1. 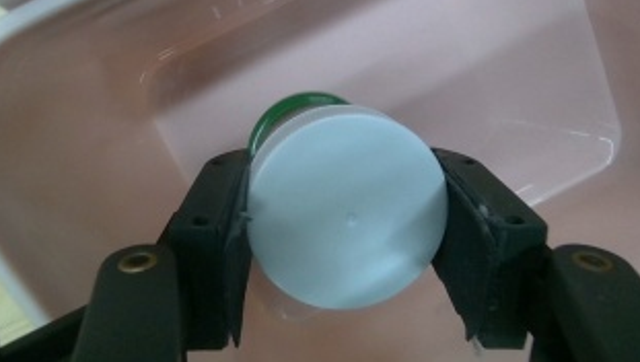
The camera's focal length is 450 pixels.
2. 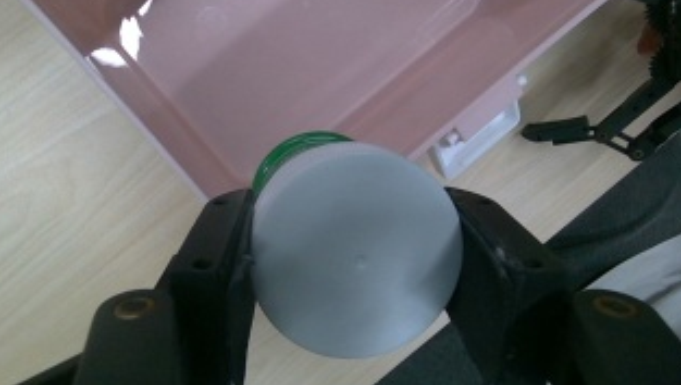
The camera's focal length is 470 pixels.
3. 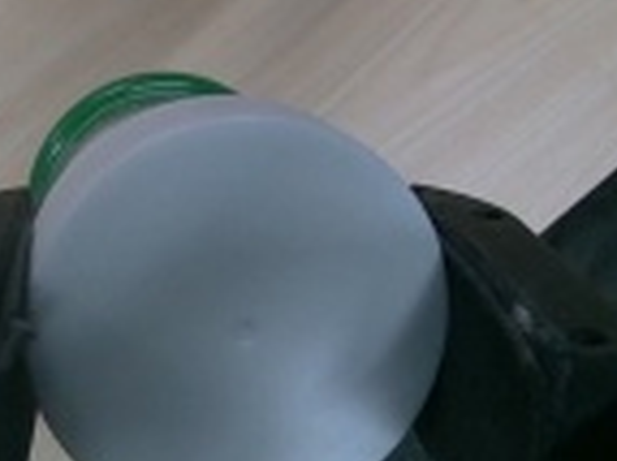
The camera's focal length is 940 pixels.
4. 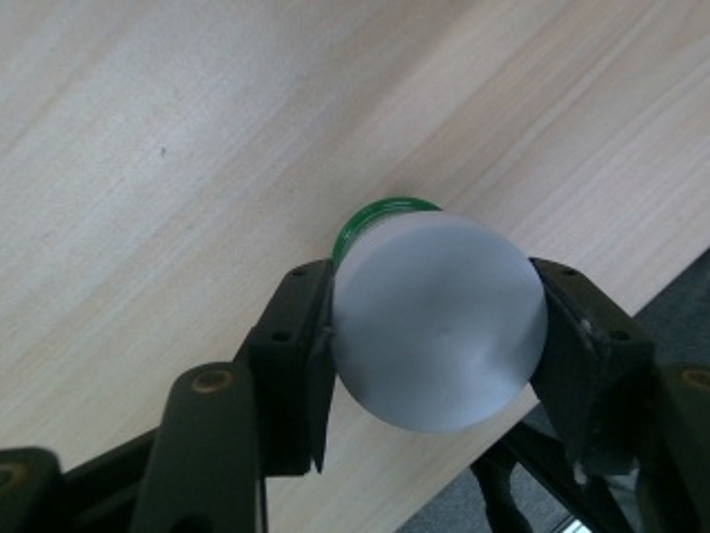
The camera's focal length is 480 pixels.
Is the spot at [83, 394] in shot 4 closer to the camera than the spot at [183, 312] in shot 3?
no
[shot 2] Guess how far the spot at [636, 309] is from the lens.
71 mm
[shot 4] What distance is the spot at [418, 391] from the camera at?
89 mm
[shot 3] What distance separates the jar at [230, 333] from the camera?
90 mm
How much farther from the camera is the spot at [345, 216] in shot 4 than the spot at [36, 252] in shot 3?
77 mm
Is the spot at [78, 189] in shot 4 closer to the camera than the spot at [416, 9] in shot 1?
yes
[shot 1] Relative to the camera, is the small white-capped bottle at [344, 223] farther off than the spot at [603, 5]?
no
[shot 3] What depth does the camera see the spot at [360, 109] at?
302 mm
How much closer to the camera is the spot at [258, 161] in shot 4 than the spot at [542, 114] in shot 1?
68 mm
